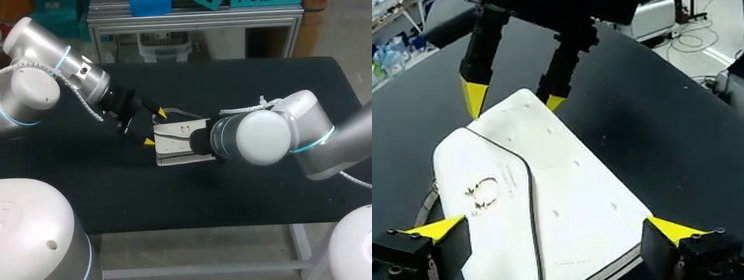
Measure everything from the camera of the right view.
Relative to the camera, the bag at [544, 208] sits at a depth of 168 mm.
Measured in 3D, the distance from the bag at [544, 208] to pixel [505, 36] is 501 mm.
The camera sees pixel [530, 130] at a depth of 225 mm.
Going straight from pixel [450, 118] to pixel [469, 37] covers 376 mm.
